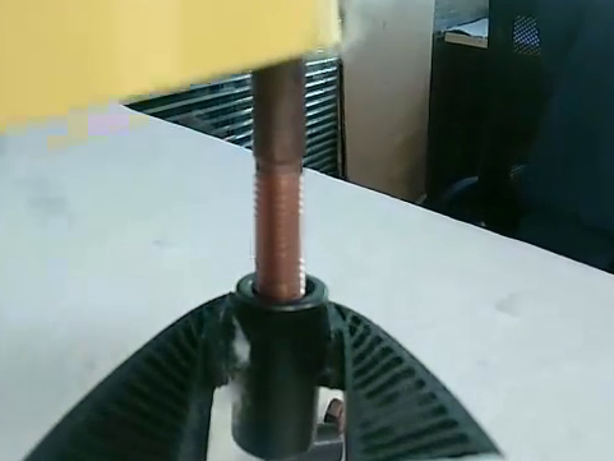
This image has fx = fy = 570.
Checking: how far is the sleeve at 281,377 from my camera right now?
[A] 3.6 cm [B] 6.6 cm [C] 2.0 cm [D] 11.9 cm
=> [D] 11.9 cm
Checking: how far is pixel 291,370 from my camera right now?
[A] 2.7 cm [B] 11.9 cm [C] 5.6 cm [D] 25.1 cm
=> [B] 11.9 cm
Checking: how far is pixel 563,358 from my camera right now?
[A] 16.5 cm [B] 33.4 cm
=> [B] 33.4 cm
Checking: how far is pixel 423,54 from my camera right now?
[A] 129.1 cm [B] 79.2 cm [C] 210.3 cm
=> [A] 129.1 cm
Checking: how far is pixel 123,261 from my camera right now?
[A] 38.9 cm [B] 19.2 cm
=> [A] 38.9 cm
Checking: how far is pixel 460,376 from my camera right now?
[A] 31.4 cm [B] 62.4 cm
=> [A] 31.4 cm
